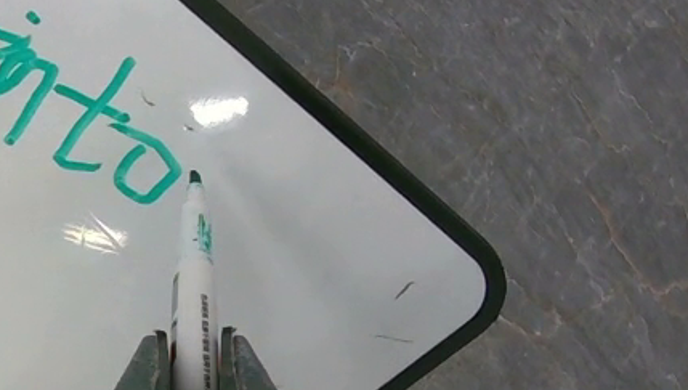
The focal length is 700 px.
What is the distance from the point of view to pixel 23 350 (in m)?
0.224

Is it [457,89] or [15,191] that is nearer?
[15,191]

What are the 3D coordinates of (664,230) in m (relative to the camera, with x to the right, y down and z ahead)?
(0.192, 0.024, 0.469)

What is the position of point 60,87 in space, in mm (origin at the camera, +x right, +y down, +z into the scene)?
(-80, -31, 189)

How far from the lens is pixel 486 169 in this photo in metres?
0.416

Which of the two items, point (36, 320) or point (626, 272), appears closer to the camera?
point (36, 320)

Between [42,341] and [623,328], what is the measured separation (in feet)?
1.145

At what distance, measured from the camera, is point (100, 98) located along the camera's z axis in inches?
7.49

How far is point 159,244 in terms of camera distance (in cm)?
20.7

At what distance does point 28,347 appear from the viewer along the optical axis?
8.80 inches

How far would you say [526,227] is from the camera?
42.3 cm

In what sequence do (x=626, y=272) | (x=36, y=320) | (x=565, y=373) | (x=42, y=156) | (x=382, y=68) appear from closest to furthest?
(x=42, y=156) < (x=36, y=320) < (x=382, y=68) < (x=565, y=373) < (x=626, y=272)

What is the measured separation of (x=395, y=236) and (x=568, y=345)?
25.9 cm

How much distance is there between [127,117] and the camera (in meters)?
0.192

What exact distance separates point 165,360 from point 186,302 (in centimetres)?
2.2

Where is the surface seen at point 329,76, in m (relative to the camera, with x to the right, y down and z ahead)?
(-0.010, -0.062, 0.378)

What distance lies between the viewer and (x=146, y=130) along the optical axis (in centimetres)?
19.4

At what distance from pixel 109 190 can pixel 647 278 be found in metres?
0.363

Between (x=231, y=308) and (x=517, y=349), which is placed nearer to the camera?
(x=231, y=308)

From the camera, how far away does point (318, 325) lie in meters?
0.217

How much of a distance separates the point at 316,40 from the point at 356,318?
201 millimetres

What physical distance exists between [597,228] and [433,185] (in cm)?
11.3

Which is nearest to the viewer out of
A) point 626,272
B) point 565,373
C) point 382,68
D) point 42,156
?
point 42,156
